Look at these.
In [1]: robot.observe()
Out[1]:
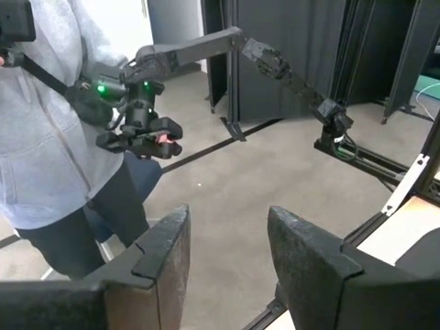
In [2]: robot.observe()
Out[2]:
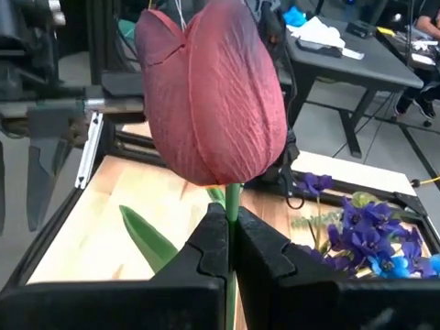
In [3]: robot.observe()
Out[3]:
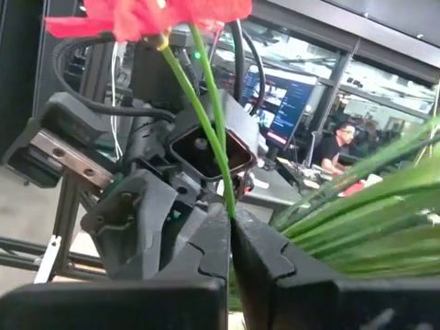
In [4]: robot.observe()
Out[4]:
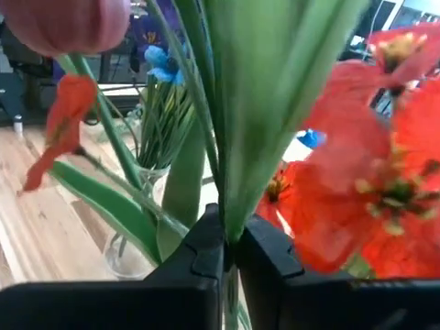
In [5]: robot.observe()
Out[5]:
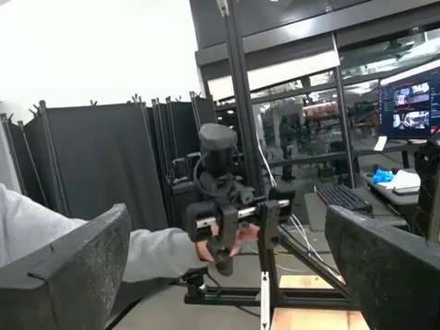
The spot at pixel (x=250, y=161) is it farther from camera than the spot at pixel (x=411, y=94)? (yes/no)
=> No.
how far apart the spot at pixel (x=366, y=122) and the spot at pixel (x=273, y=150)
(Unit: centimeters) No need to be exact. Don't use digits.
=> One hundred ten centimetres.
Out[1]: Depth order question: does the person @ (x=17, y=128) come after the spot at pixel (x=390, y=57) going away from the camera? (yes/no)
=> No.
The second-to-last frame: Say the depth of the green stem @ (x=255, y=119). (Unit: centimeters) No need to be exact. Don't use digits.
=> Eight centimetres.
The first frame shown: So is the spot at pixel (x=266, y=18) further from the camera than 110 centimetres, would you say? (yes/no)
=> Yes.
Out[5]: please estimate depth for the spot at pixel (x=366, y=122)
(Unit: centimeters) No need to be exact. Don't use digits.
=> Three hundred fifty-one centimetres.
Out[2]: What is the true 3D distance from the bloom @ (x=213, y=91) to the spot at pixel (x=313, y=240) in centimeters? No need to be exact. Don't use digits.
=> Fifty-seven centimetres.
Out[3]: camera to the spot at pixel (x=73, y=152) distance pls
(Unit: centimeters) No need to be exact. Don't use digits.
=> Seventeen centimetres.
